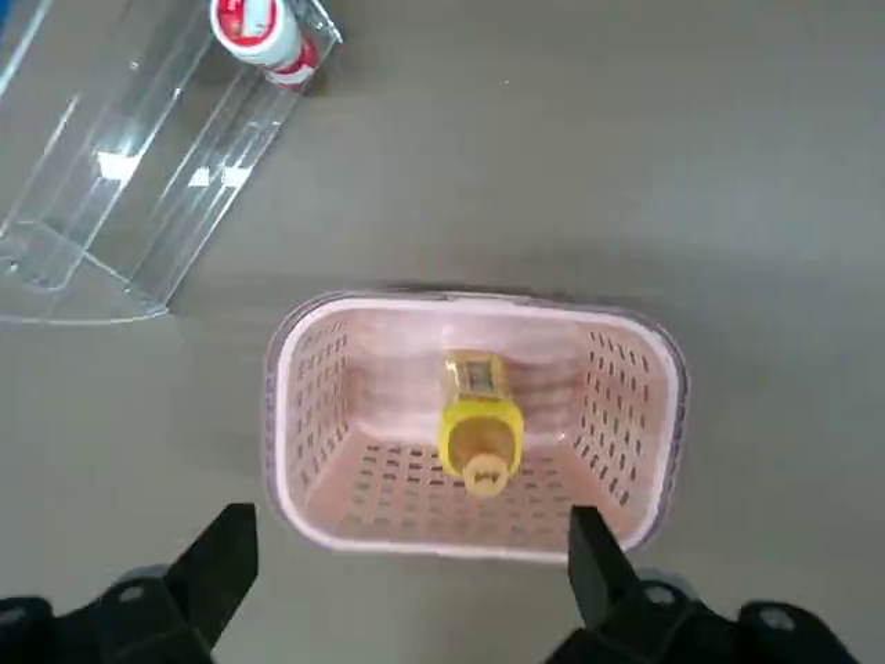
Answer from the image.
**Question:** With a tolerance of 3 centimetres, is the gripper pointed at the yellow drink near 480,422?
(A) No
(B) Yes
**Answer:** (A) No

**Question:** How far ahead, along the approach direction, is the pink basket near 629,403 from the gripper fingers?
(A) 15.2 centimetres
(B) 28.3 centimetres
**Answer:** (B) 28.3 centimetres

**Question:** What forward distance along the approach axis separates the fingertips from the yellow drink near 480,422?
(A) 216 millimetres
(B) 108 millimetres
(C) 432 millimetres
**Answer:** (A) 216 millimetres

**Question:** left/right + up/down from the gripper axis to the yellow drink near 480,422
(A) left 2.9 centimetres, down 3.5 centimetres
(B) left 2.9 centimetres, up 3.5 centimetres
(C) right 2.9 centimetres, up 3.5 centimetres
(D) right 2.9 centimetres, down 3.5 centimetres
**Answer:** (D) right 2.9 centimetres, down 3.5 centimetres

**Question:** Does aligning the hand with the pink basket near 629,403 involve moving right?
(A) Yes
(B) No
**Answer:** (A) Yes

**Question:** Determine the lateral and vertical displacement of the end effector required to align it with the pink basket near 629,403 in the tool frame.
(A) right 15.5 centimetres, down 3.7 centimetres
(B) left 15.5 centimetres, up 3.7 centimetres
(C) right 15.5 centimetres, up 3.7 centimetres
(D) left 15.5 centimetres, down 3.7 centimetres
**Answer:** (A) right 15.5 centimetres, down 3.7 centimetres

